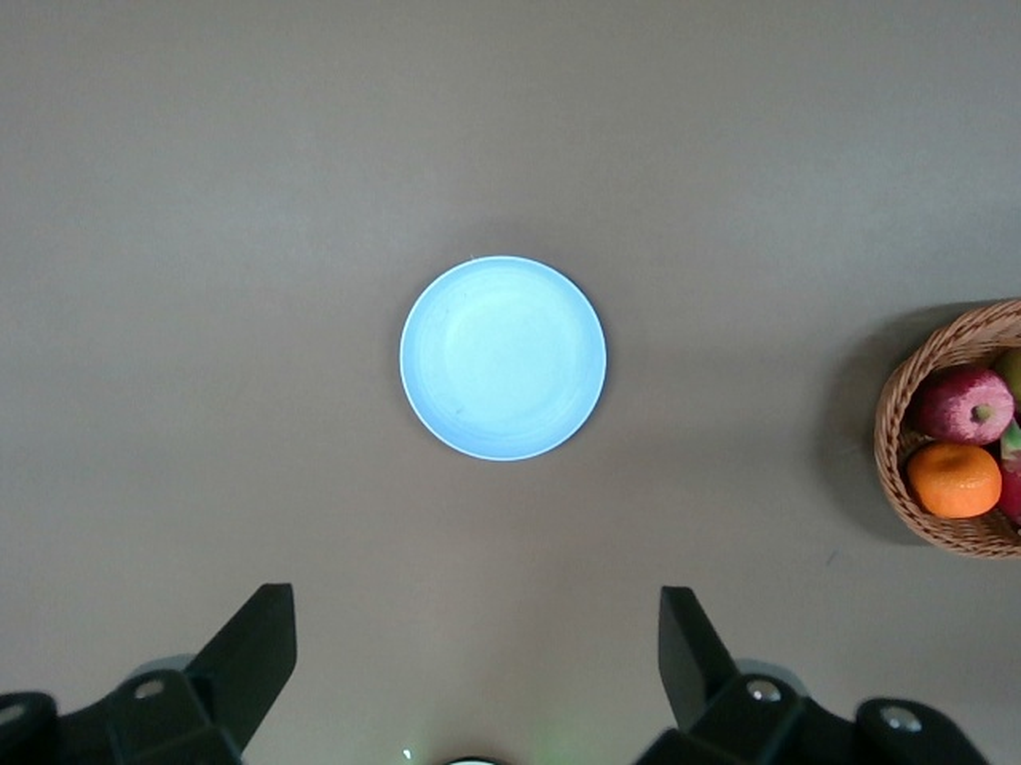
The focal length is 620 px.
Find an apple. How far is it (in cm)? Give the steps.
Location: (961, 407)
Edges: (956, 442), (966, 365)
Size in the image = √((966 − 956)² + (442 − 365)²) = 78 px
Physical size ≈ 7.0 cm
Distance from the camera = focal length × physical size ÷ size in the image = 620 × 7.0 ÷ 78 = 55.6 cm
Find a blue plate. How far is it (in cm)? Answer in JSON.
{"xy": [503, 359], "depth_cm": 61.4}
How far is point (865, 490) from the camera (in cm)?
63.8
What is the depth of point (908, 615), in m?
0.66
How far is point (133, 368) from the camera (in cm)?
63.0
